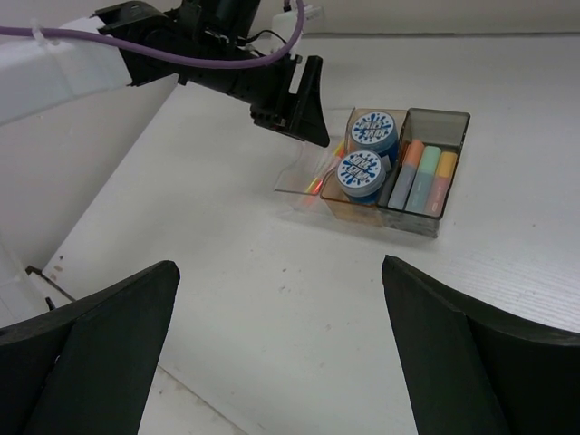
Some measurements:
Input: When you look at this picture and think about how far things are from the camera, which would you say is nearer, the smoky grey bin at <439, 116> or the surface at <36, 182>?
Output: the smoky grey bin at <439, 116>
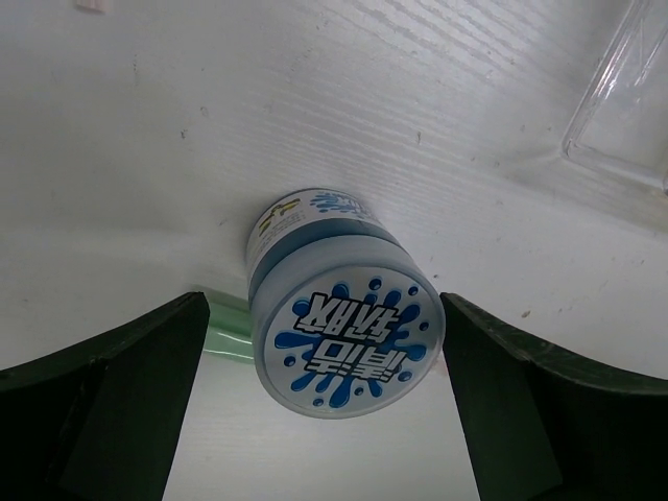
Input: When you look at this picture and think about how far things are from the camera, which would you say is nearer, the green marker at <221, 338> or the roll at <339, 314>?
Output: the roll
